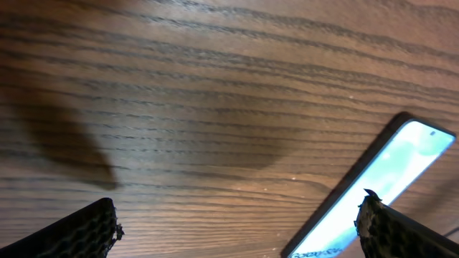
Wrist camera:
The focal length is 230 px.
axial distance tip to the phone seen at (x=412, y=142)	6.6 centimetres
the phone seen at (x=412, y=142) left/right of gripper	right
